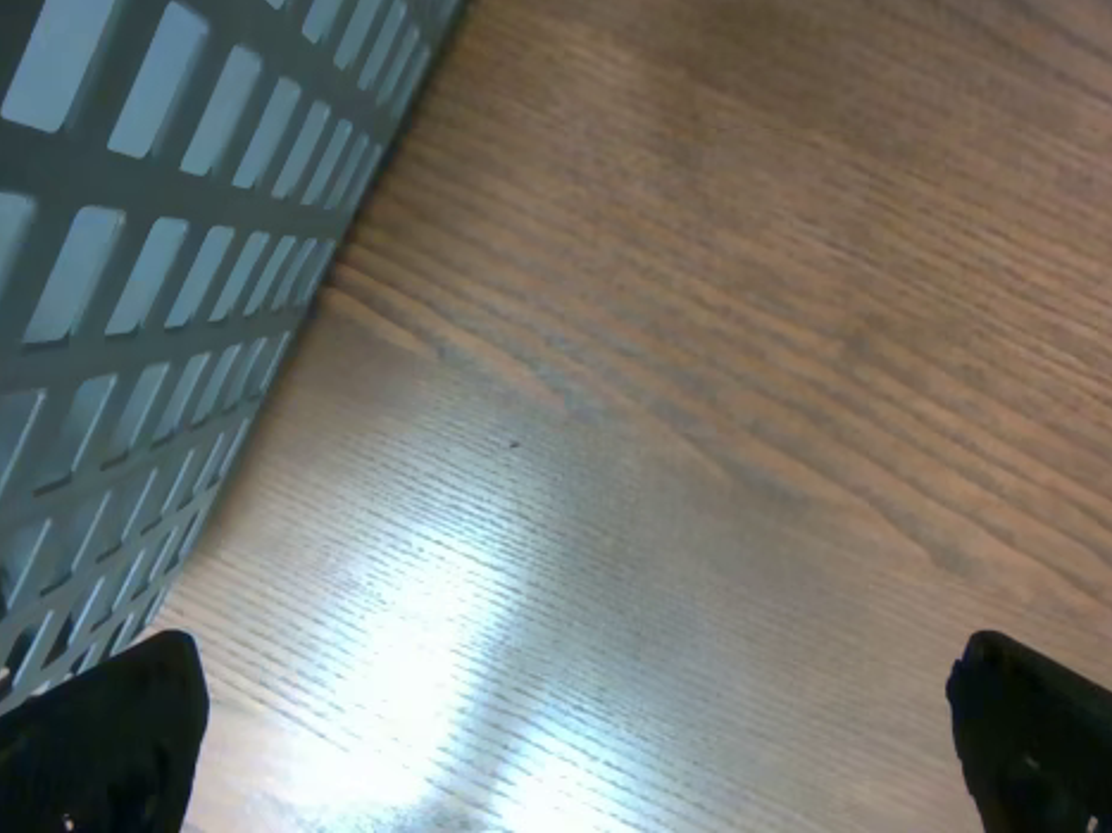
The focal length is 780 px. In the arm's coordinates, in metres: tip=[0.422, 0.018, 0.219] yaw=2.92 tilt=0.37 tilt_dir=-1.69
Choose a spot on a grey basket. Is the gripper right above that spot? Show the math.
Grey basket: at (96, 141)
Where the gripper would land: (589, 439)
Offset right in the picture ≈ -0.078 m
Offset up in the picture ≈ 0.074 m
Picture right, in the arm's axes = (cos(yaw), sin(yaw)) = (cos(2.92), sin(2.92)) = (-0.976, 0.220)
Picture up, in the arm's axes = (-sin(yaw), cos(yaw)) = (-0.220, -0.976)
Move = offset right × picture right + offset up × picture up = -0.078 × (-0.976, 0.220) + 0.074 × (-0.220, -0.976) = (0.060, -0.089) m
Goal = tip + move = (0.422, 0.018) + (0.060, -0.089) = (0.482, -0.071) m
Length of the move = √(0.060² + (-0.089)²) = 0.107 m
Lined up (within 0.02 m)? 0.107 ≥ 0.02, so no
